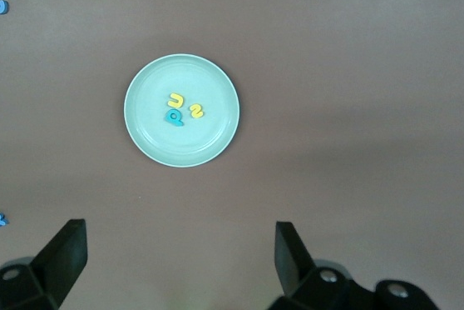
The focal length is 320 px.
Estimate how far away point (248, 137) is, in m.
0.588
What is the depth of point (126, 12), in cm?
54.7
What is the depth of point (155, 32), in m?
0.554
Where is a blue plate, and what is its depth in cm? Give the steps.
Position in the image: (180, 137)
Edge pixels: (124, 110), (239, 110)
Span in the image = 239 - 124 = 115 px
True span: about 19.8 cm
Depth = focal length * true span / span in the image = 320 * 19.8 / 115 = 55.1 cm
